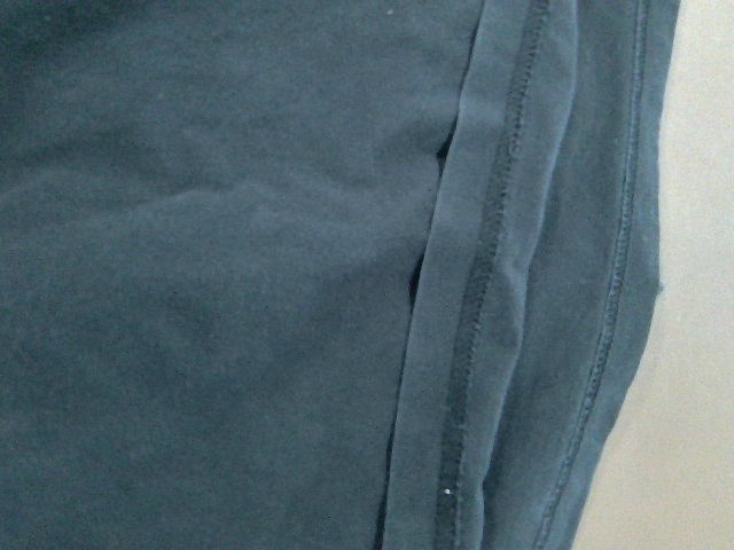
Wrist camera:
depth of the surface at column 487, row 450: 17cm
sensor-to-surface at column 226, row 432 distance: 15cm
the surface at column 336, row 422 z distance from camera: 16cm
closer one (the surface at column 680, row 511, the surface at column 429, row 458): the surface at column 429, row 458
the surface at column 650, row 235 distance from viewpoint: 19cm
